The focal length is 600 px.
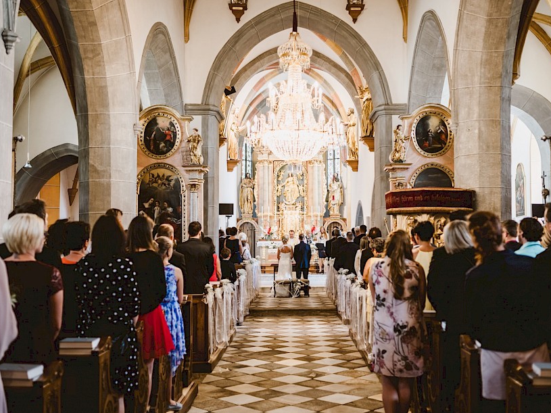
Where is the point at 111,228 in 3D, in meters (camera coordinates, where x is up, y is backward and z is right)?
(-0.12, -3.33, -0.90)

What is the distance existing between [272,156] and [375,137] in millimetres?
15996

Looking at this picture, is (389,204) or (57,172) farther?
(57,172)

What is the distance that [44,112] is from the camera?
1531 centimetres

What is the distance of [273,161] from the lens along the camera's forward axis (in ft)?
98.4

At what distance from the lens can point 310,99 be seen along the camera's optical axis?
45.9 ft

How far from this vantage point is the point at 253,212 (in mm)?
29819

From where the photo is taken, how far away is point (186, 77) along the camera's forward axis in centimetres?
1383

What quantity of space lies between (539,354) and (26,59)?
13212 millimetres

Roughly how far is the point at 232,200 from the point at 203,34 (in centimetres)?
1298

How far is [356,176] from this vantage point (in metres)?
22.3

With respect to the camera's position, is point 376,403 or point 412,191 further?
point 412,191

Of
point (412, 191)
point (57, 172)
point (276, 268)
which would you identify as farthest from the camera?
point (276, 268)

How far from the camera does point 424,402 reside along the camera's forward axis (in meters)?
4.19

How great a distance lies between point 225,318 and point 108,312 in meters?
4.61

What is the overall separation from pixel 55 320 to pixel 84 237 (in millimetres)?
870

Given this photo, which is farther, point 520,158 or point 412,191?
point 520,158

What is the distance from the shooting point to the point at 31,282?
277cm

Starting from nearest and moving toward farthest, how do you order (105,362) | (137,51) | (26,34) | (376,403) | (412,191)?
(105,362) < (376,403) < (412,191) < (137,51) < (26,34)

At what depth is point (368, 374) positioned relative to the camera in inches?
252

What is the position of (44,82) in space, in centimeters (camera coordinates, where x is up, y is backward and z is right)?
(313, -1523, -580)

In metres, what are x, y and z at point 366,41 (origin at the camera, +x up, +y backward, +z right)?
(3.80, -13.76, 2.09)

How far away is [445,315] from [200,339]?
3.39 metres
